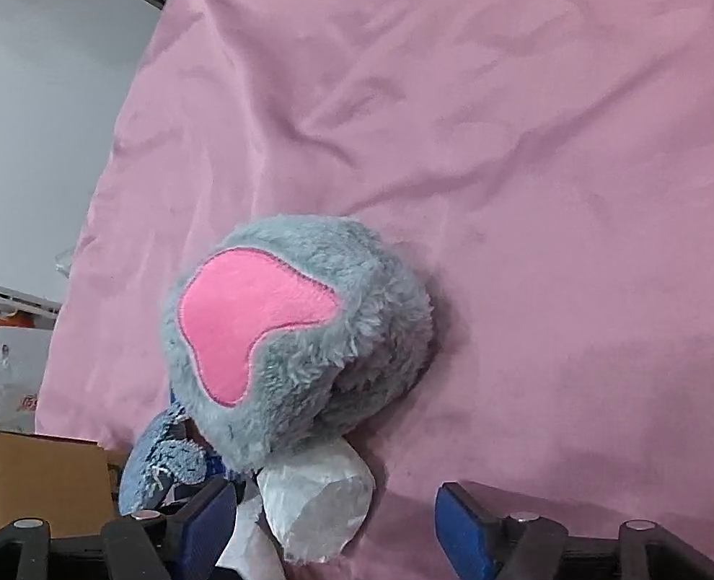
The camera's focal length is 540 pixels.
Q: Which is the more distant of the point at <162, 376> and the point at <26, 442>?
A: the point at <162, 376>
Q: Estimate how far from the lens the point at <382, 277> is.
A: 15.3 centimeters
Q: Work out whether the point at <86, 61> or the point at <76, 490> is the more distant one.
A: the point at <86, 61>
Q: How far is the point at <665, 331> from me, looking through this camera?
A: 13.0 centimeters
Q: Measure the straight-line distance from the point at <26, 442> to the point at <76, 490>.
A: 3.8 centimeters
